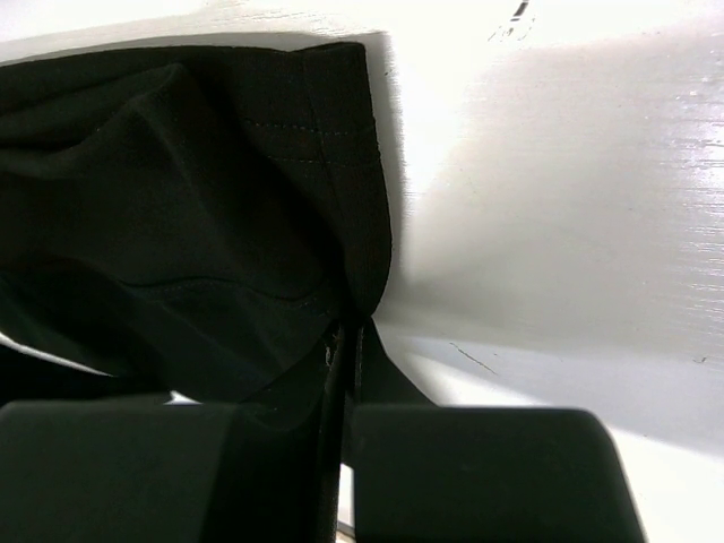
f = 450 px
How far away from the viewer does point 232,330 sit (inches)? I'd say 6.7 inches.
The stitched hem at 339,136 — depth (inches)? Estimated at 3.9 inches.
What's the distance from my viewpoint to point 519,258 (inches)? Point 519,258 sits about 4.0 inches away.
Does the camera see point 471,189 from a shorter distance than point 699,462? yes
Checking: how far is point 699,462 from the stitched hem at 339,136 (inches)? Roughly 5.1 inches.
